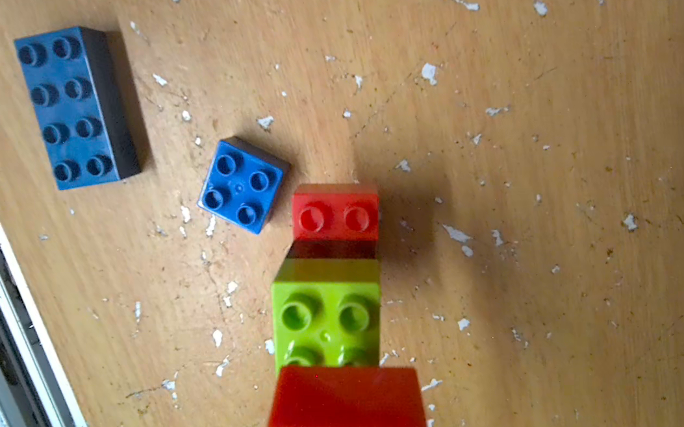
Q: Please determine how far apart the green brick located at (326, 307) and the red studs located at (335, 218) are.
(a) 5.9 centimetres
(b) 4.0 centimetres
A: b
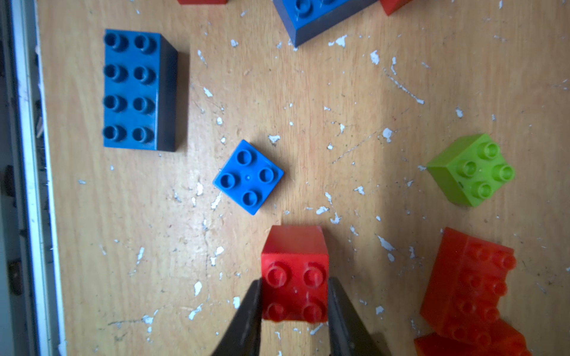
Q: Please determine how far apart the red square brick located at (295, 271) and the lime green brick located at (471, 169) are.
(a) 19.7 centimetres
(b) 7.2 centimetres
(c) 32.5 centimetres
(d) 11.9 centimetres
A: d
